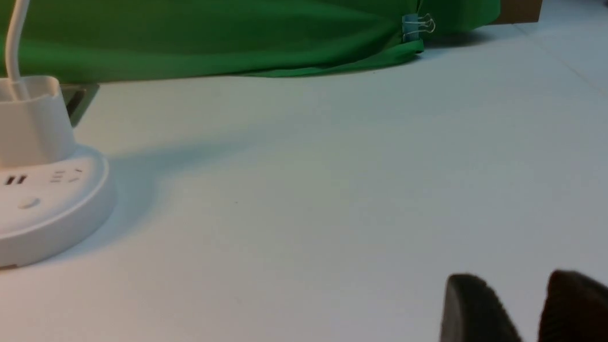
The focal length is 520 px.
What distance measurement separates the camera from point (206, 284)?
1.204ft

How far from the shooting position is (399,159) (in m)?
0.502

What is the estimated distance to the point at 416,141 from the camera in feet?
1.751

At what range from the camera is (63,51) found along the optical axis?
0.662 metres

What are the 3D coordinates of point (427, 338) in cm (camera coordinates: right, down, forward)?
(7.5, 10.2, 31.5)

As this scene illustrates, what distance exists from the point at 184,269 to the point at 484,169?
0.926 ft

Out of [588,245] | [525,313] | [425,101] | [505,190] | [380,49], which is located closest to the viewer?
[525,313]

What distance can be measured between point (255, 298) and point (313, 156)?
19.7cm

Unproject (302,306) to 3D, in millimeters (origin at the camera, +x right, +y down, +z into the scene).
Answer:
(-1, 89, 343)

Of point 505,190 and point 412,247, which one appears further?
point 505,190

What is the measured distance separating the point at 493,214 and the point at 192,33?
17.55 inches

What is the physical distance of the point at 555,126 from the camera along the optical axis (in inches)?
21.59

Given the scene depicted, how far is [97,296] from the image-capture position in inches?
14.26

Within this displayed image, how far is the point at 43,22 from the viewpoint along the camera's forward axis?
25.05 inches

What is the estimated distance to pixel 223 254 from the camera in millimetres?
394

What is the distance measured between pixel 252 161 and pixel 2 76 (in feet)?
1.140

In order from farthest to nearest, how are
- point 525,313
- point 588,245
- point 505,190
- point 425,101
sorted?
point 425,101, point 505,190, point 588,245, point 525,313

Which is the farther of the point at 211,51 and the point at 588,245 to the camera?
the point at 211,51

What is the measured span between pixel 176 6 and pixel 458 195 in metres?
0.420

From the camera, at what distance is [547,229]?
1.309 ft

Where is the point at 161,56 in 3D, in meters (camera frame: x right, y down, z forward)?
(-0.185, -0.149, 0.691)

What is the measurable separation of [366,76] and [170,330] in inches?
17.87

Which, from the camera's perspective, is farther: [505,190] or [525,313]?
[505,190]
